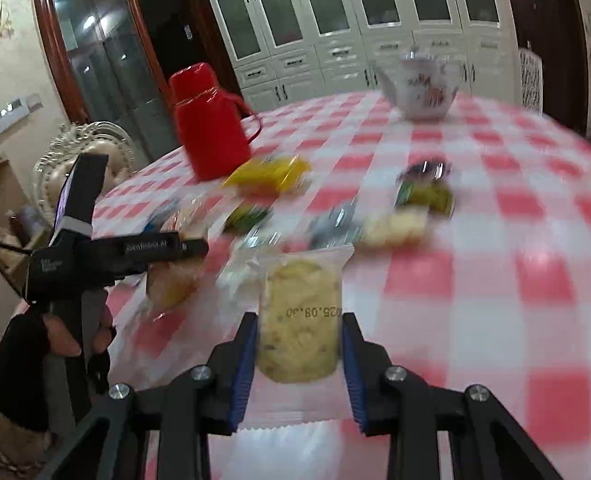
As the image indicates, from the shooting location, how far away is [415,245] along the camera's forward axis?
0.237 meters

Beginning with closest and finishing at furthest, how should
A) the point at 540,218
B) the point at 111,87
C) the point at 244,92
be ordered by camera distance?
the point at 540,218, the point at 111,87, the point at 244,92

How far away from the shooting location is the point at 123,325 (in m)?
0.263

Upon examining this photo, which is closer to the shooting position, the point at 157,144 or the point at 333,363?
the point at 333,363

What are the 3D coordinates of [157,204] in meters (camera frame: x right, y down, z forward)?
(-0.285, -0.074, 0.527)

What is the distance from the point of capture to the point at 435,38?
143.3 cm

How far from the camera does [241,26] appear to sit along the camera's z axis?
185.6cm

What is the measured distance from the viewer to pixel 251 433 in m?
0.146

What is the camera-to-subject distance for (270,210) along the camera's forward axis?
363 millimetres

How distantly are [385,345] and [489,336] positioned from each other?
74mm

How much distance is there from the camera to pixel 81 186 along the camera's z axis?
0.530ft

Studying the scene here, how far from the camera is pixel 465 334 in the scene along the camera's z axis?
15.6cm

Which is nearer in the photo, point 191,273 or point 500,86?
point 191,273

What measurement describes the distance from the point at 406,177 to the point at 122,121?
6.808 feet

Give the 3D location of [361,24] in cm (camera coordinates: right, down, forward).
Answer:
(47.4, -159.5, 157.7)

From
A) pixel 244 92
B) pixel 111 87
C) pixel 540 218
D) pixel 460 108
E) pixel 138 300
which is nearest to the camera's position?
pixel 540 218

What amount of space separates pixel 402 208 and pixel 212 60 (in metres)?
2.543

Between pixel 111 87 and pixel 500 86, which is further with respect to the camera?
pixel 111 87

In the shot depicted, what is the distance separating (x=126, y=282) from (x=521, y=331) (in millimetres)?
429

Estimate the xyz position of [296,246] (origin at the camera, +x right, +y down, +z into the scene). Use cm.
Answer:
(0.1, 0.7, 28.5)

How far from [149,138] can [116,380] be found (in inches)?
77.53

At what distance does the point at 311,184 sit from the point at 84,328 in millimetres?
327

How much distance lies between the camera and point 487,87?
4.882 ft
